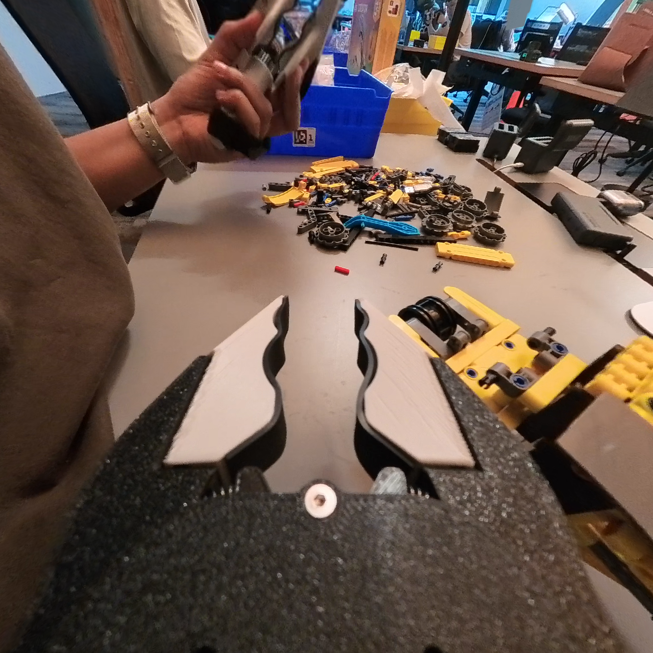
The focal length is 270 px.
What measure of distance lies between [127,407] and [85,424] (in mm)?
22

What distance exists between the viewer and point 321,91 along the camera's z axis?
1.423ft

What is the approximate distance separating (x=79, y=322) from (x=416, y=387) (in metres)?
0.20

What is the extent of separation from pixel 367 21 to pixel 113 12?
1.16m

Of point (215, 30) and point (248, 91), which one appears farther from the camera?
point (215, 30)

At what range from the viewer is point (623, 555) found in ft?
0.32

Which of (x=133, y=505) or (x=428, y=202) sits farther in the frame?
(x=428, y=202)

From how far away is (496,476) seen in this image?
6.0 centimetres

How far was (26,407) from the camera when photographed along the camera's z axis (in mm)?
141

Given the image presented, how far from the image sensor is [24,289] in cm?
15.0

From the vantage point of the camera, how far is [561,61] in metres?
2.16

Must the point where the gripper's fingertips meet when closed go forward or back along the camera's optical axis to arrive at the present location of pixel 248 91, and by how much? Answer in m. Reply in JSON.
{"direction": "forward", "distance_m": 0.100}

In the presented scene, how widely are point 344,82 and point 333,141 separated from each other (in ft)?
0.70

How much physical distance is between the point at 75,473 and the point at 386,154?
64.3 centimetres

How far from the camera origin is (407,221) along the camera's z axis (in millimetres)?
380

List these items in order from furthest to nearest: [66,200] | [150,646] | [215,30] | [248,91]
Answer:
[215,30] > [248,91] > [66,200] > [150,646]

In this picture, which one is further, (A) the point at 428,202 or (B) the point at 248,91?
(A) the point at 428,202

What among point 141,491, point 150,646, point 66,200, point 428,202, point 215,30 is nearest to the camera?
point 150,646

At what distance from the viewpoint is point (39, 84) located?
309.3 cm

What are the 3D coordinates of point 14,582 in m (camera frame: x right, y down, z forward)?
(-0.139, 0.114, 0.122)

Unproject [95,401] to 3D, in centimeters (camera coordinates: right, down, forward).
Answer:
(-15.3, 4.9, 18.1)

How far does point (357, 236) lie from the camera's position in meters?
0.34

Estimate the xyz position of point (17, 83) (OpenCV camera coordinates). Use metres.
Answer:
(-0.175, -0.138, 0.155)

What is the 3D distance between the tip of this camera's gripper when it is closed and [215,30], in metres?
1.66

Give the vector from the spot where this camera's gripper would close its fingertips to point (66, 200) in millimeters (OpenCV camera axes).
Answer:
(-165, -65, 20)

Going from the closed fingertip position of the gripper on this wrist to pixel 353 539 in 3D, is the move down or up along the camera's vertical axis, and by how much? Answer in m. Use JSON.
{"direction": "down", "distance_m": 0.051}

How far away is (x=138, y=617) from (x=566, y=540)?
72 mm
